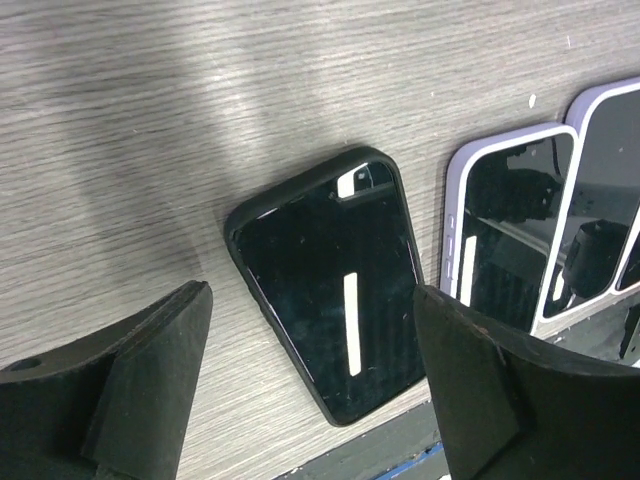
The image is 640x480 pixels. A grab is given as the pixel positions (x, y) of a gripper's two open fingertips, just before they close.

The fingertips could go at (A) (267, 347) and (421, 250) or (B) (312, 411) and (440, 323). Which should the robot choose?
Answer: A

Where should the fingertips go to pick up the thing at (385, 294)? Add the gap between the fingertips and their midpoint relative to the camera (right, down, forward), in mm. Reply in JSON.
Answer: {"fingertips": [[269, 354], [425, 263]], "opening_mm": 90, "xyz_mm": [15, 32, 194]}

